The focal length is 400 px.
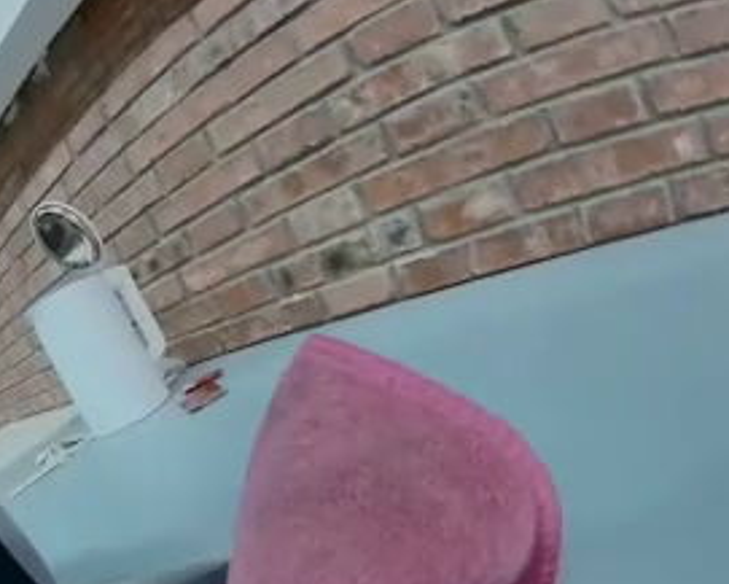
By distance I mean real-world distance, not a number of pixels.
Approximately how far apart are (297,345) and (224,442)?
230 mm

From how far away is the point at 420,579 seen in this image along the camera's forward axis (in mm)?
66

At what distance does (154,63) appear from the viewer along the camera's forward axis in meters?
0.555

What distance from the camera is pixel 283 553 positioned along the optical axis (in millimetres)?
69

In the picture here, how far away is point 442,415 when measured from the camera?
0.097 m

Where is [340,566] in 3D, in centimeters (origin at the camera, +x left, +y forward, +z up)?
(0.3, 6.6, -5.2)

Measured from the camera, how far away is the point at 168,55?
1.794 ft

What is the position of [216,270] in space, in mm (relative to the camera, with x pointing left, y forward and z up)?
(236, 633, 40)

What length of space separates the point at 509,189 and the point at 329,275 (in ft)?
0.846

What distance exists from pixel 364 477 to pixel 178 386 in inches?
22.92

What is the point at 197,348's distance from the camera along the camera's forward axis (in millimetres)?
692

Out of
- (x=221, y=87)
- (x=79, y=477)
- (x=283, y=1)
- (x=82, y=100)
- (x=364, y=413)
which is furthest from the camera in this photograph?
(x=82, y=100)

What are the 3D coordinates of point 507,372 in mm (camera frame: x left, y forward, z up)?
(-102, 285, -54)

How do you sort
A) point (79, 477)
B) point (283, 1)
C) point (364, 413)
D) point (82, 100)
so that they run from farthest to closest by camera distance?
point (82, 100)
point (283, 1)
point (79, 477)
point (364, 413)

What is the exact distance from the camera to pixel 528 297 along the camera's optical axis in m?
0.405

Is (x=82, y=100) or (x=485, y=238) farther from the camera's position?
(x=82, y=100)

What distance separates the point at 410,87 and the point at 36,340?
106.3 centimetres

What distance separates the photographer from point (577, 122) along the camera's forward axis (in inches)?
17.48

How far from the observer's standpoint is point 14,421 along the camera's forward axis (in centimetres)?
101.0

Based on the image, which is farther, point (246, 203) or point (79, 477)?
point (246, 203)

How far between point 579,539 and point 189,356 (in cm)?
70.2

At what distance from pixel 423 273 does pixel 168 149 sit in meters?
0.435

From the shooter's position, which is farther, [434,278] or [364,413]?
[434,278]
